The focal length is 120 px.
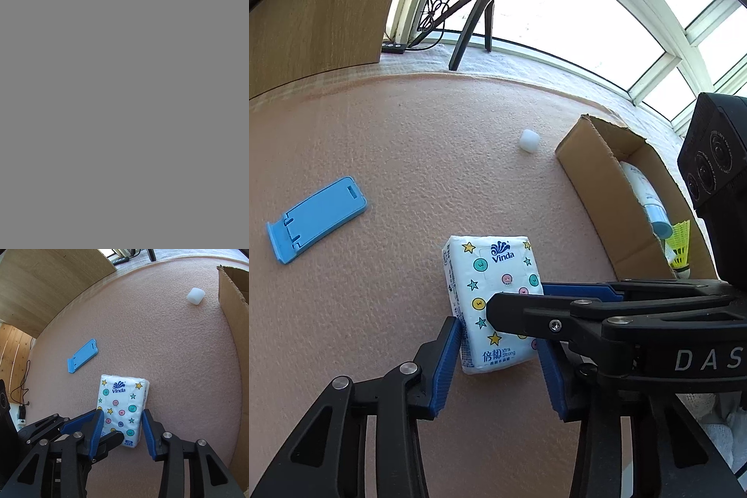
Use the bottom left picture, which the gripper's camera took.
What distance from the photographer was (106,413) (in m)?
0.118

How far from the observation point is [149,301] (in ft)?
0.539

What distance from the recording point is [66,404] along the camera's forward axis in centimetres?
21.4

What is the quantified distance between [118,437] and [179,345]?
0.395 ft

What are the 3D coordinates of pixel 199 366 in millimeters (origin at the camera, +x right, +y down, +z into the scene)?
(82, -9, 111)

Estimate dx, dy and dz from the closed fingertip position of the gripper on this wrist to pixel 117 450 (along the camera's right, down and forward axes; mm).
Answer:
(-8, 60, 11)

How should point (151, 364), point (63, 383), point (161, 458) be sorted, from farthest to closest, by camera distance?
1. point (63, 383)
2. point (151, 364)
3. point (161, 458)

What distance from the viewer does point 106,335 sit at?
0.636 feet

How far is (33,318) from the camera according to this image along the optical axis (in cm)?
37.3

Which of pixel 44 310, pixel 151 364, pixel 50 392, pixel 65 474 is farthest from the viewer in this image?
pixel 44 310

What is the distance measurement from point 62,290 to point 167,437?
0.472 meters

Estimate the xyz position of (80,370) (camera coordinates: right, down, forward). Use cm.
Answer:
(-8.2, -0.6, 21.1)

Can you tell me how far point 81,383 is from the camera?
202 mm

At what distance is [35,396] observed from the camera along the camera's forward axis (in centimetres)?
33.0

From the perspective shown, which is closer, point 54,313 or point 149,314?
point 149,314

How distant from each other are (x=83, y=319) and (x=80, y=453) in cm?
27.5

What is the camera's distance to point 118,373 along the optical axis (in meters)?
0.164

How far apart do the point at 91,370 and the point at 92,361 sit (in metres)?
0.016

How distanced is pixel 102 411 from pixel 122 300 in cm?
20.0

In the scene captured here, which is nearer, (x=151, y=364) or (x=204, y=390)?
(x=204, y=390)

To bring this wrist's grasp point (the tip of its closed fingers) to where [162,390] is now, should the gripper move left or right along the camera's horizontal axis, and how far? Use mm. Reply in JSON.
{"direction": "right", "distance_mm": 44}

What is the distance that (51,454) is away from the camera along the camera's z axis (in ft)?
0.177

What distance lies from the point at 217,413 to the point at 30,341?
2.771ft

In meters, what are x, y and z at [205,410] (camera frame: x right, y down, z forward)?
(0.085, 0.037, 0.098)

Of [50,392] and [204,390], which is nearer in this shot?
[204,390]

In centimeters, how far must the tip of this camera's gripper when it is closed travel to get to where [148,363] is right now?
6.8

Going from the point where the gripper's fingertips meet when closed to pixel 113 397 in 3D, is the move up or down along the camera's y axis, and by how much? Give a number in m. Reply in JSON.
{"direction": "up", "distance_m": 0.021}
